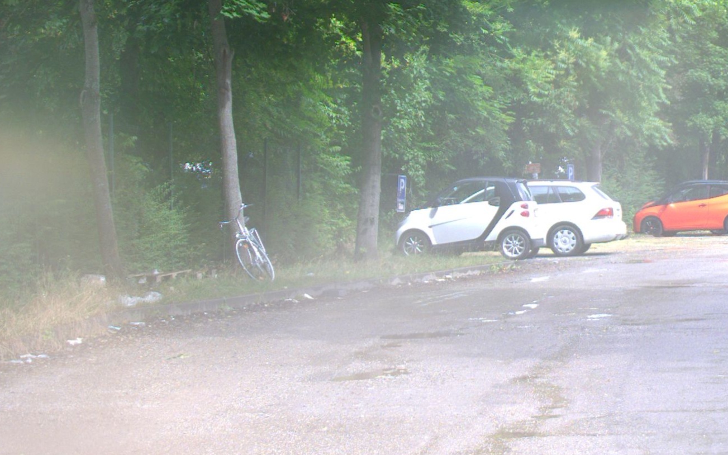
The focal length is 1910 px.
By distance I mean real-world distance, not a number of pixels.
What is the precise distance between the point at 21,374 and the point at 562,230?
2332 centimetres

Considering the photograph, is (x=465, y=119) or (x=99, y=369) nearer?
(x=99, y=369)

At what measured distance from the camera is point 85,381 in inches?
559

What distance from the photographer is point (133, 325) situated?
18.8 meters

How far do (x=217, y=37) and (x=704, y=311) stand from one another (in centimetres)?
1022

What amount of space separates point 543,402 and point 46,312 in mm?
6203

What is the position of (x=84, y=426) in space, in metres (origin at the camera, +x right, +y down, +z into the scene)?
(-1.72, 1.22, 11.89)

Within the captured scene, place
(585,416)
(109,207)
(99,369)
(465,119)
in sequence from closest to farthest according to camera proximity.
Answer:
(585,416) < (99,369) < (109,207) < (465,119)

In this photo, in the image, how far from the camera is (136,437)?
11.3 m

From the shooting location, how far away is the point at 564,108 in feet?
145

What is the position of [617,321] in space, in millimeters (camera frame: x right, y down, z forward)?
(2445, 904, 18417)

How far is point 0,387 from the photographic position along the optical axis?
13948 mm

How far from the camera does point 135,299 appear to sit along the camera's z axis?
761 inches

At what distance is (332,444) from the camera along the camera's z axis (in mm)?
10954

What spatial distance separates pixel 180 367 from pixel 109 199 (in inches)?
275

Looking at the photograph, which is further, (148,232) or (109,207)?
(148,232)

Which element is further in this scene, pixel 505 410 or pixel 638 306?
pixel 638 306

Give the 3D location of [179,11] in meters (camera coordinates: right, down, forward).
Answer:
(-2.56, -2.97, 26.59)

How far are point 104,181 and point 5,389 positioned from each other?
28.2 feet

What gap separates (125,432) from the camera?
11522 millimetres

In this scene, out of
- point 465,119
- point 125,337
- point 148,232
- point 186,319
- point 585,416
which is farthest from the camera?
point 465,119

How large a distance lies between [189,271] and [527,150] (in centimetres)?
2164

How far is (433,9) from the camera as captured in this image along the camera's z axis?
83.6 feet
